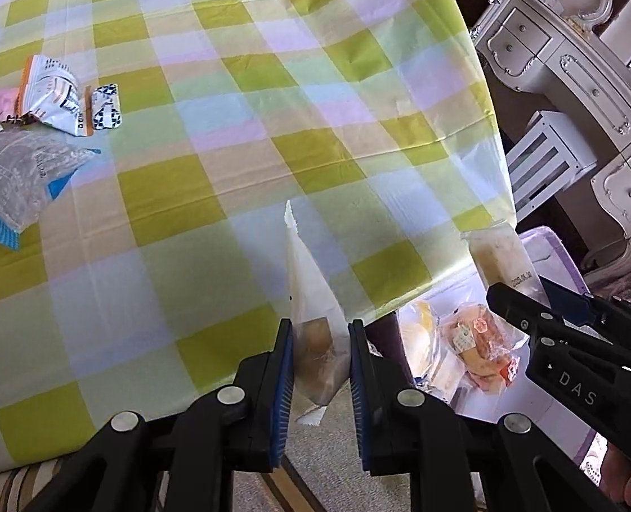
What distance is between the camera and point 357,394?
88 millimetres

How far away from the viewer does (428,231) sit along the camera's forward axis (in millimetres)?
258

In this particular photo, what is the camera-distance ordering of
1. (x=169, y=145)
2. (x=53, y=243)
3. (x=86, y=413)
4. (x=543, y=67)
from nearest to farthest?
(x=86, y=413)
(x=53, y=243)
(x=169, y=145)
(x=543, y=67)

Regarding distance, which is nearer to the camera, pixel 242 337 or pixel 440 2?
pixel 242 337

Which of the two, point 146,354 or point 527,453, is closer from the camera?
point 527,453

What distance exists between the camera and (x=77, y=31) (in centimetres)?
23.6

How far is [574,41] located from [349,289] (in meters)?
1.368

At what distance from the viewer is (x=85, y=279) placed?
157 mm

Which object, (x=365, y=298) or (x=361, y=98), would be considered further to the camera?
(x=361, y=98)

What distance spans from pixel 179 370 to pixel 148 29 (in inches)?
12.61

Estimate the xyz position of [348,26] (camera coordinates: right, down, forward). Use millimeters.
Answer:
(35, -253, 321)

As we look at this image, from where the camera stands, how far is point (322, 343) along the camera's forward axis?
11.0 centimetres

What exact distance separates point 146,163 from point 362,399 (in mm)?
196

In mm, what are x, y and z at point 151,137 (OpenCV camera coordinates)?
(-114, -81, 212)

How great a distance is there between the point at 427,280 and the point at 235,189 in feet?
0.478

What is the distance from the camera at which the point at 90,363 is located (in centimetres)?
14.0

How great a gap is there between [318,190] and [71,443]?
219mm

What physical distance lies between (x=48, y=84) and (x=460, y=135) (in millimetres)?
359

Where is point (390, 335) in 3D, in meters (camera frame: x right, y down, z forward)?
(0.053, 0.056, 0.237)

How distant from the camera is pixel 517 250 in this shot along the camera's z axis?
199 mm

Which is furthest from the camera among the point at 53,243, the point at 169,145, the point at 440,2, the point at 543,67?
the point at 543,67

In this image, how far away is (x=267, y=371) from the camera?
0.293 ft

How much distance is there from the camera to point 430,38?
29.7cm
